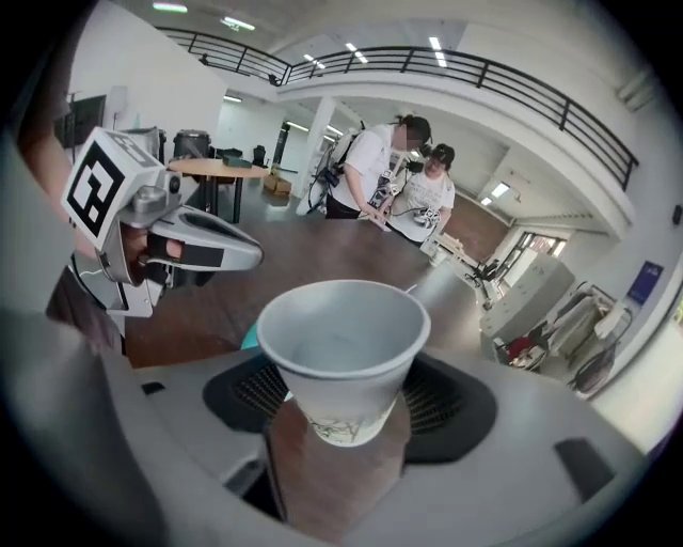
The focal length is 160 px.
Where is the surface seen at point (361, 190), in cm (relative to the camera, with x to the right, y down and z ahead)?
(10.4, -45.0, 89.2)

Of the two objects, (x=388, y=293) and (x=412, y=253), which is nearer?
(x=388, y=293)

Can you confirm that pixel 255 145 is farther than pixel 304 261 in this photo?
Yes

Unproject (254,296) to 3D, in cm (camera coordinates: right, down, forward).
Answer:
(-17.0, 5.6, 28.2)

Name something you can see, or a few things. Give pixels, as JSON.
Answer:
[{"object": "paper cup", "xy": [343, 342]}]

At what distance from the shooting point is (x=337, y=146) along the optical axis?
92.0cm

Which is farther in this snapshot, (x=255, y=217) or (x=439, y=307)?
(x=255, y=217)

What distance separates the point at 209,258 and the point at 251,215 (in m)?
2.669

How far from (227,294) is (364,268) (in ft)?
1.238

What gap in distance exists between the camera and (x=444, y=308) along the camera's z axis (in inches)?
19.57

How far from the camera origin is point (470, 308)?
575 mm

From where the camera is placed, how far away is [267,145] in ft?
16.760

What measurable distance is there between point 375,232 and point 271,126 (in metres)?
7.027

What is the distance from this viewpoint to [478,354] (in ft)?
1.197

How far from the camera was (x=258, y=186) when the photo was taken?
140.00 inches

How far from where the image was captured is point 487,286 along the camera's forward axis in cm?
385.6

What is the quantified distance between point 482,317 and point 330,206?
358.5cm

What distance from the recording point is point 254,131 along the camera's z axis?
440.2 centimetres
